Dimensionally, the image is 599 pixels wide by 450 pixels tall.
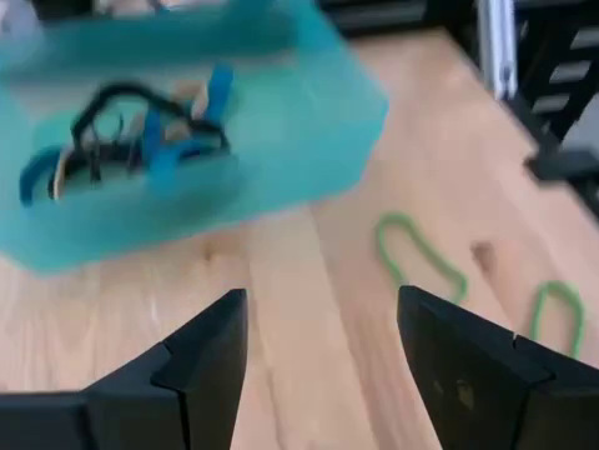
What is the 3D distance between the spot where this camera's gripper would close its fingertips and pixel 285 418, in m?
0.121

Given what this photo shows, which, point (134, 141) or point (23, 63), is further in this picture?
point (23, 63)

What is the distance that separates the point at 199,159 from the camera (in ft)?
0.938

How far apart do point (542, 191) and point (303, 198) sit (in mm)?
170

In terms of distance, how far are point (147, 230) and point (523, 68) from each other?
0.453m

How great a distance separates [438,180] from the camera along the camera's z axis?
0.298 m

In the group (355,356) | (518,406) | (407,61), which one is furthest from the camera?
(407,61)

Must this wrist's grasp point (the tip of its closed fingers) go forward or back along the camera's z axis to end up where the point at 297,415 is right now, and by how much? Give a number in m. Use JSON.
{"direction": "forward", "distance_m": 0.094}

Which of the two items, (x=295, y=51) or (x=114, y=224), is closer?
(x=114, y=224)

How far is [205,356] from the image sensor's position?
0.221ft

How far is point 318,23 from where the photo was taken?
31.2 centimetres

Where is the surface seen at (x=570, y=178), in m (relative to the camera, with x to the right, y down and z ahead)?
(0.194, -0.033, 0.296)

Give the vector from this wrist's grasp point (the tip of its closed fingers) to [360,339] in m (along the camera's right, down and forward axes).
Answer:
(0.028, 0.044, 0.118)

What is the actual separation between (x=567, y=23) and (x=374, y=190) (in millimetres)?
323

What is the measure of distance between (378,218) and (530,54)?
329mm

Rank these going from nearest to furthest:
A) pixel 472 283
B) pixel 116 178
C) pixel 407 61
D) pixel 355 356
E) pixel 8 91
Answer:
pixel 355 356 < pixel 472 283 < pixel 116 178 < pixel 8 91 < pixel 407 61

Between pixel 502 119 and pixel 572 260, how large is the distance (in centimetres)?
13.5

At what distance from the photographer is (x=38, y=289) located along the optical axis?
24.3 cm

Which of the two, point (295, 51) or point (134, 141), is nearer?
point (134, 141)

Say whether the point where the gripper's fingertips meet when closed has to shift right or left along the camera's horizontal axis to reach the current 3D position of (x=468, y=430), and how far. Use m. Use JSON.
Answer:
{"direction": "right", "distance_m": 0.025}

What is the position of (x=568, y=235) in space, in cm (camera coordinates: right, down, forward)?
(17.6, 0.7, 27.0)

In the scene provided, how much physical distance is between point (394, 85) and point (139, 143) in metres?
0.225

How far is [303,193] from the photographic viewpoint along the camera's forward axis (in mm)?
277

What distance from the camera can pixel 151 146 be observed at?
0.957 ft

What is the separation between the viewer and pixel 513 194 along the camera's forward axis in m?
0.291

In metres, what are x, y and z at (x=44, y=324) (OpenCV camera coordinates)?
(-0.150, 0.058, 0.230)

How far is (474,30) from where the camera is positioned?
40.0 cm
